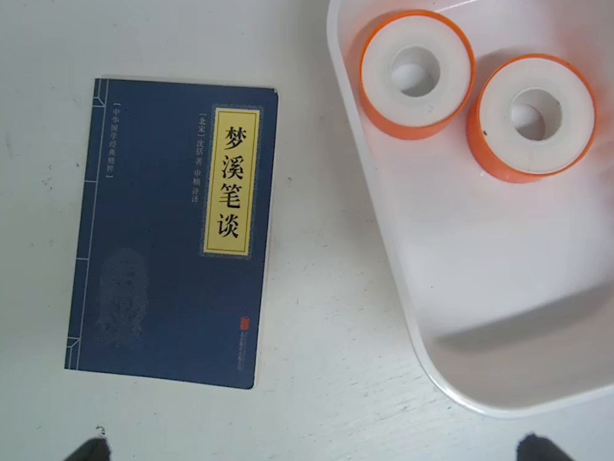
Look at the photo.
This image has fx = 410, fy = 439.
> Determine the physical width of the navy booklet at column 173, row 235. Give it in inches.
5.0 inches
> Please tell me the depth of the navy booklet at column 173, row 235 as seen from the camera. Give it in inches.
10.6 inches
